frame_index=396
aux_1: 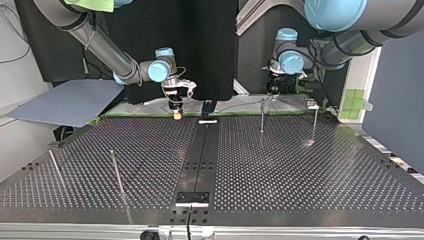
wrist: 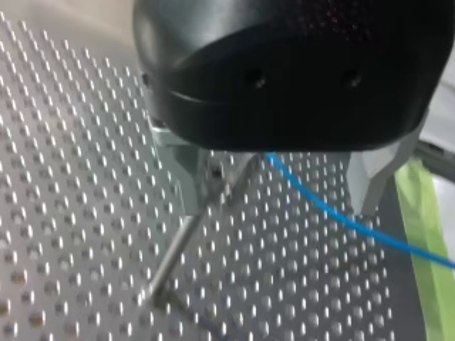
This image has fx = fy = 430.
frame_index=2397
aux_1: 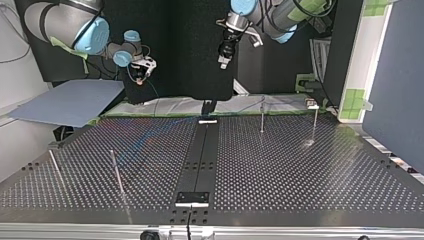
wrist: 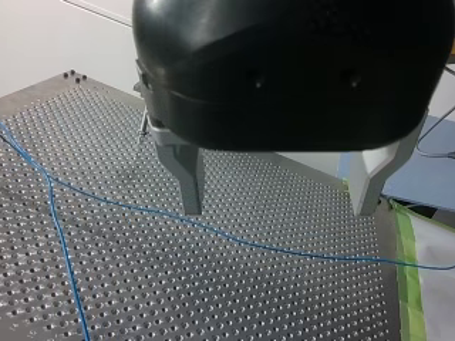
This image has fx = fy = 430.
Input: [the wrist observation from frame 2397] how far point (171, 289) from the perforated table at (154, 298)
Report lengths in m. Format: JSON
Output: {"answer_m": 0.029}
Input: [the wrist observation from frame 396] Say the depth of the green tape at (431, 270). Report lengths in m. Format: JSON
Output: {"answer_m": 0.406}
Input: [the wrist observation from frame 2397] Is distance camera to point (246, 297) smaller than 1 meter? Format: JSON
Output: {"answer": true}
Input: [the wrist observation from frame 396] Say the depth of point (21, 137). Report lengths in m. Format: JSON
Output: {"answer_m": 0.333}
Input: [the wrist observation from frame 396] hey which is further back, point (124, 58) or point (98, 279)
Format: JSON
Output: {"answer": "point (124, 58)"}
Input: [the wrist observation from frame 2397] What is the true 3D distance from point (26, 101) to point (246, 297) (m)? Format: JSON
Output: {"answer_m": 0.582}
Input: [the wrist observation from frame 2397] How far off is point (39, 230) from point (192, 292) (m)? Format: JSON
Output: {"answer_m": 0.217}
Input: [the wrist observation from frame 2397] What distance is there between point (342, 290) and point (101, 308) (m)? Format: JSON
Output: {"answer_m": 0.360}
